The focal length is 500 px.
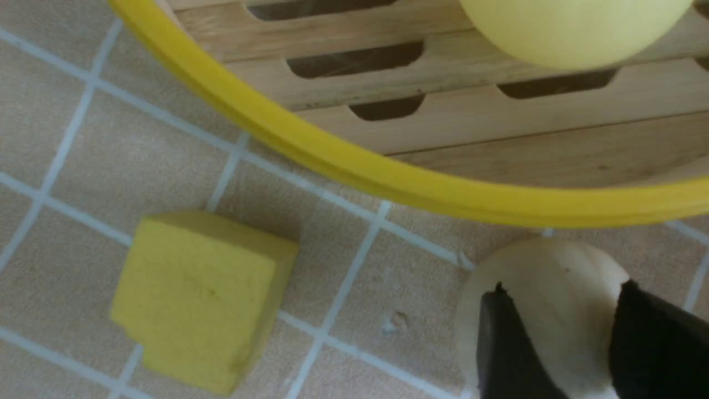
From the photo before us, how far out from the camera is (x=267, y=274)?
0.399 feet

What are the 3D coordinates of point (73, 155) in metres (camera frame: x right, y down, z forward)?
(-0.091, -0.016, 0.157)

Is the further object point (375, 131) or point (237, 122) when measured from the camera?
point (375, 131)

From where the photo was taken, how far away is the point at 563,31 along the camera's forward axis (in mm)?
97

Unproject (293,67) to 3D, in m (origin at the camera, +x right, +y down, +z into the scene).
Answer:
(-0.018, -0.036, 0.129)

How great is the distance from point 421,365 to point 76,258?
0.113m

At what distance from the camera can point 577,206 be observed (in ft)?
0.298

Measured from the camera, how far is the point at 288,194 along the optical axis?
0.516 feet

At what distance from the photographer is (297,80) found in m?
0.129

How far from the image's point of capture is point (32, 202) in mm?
157

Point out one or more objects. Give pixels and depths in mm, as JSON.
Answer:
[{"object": "bun", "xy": [543, 266], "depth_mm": 131}]

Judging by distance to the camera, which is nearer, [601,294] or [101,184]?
[601,294]

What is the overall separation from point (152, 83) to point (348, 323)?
0.097 meters

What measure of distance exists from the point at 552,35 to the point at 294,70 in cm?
6.3

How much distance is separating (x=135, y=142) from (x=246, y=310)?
0.072 metres

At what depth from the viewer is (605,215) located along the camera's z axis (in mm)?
91

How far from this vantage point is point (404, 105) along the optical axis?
12.9cm
